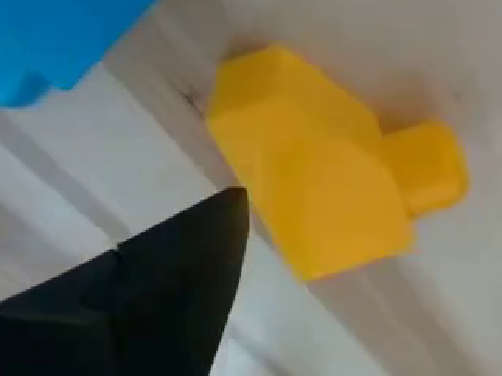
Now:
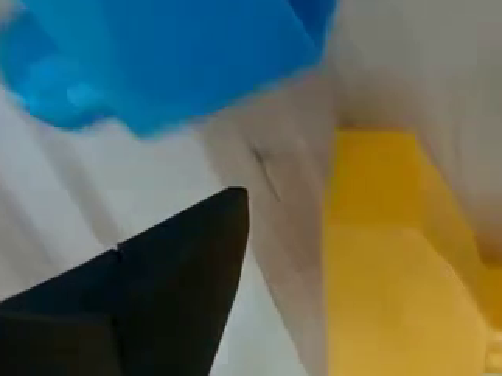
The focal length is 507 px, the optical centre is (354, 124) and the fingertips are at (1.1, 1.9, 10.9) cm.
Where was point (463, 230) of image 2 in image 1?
[362, 114]
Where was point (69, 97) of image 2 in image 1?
[5, 80]
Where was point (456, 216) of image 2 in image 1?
[351, 104]
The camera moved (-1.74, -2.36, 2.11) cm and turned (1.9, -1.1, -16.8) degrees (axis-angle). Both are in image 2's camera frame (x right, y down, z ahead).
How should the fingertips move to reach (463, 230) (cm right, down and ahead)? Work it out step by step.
Match in image 1: (362, 114)
Lens distortion: small
Corrected for the turn = (362, 114) rotated by (-1.9, 1.1, 16.8) degrees = (372, 135)
Parallax in y = 135 - 230 = -95 px
Pixels from centre = 135 - 124 = 11 px
Depth = (focal length * move down - pixels from centre * move ahead) / parallax = (507 * (-2.36) - 11 * 2.11) / (-95) = (-1196.52 - 23.21) / (-95) = -1219.73 / (-95) = 12.8 cm
Right of the camera = (x - centre x) * depth / focal length = (463 - 354) * 12.8 / 507 = 2.8 cm
Down from the camera = (y - centre y) * depth / focal length = (230 - 124) * 12.8 / 507 = 2.7 cm
Offset = (right, down, depth) - fingertips = (2.8, 2.7, 12.8) - (1.1, 1.9, 10.9) = (1.7, 0.8, 1.9) cm
Between the fingers? maybe
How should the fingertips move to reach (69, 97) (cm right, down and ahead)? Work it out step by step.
Match in image 1: (5, 80)
Lens distortion: small
Corrected for the turn = (5, 80) rotated by (-1.9, 1.1, 16.8) degrees = (45, 1)
Parallax in y = 1 - 97 = -96 px
Pixels from centre = 1 - 124 = -123 px
Depth = (focal length * move down - pixels from centre * move ahead) / parallax = (507 * (-2.36) - (-123) * 2.11) / (-96) = (-1196.52 - (-259.53)) / (-96) = -936.99 / (-96) = 9.8 cm
Right of the camera = (x - centre x) * depth / focal length = (69 - 354) * 9.8 / 507 = -5.5 cm
Down from the camera = (y - centre y) * depth / focal length = (97 - 124) * 9.8 / 507 = -0.5 cm
Offset = (right, down, depth) - fingertips = (-5.5, -0.5, 9.8) - (1.1, 1.9, 10.9) = (-6.6, -2.4, -1.1) cm
Between the fingers? no
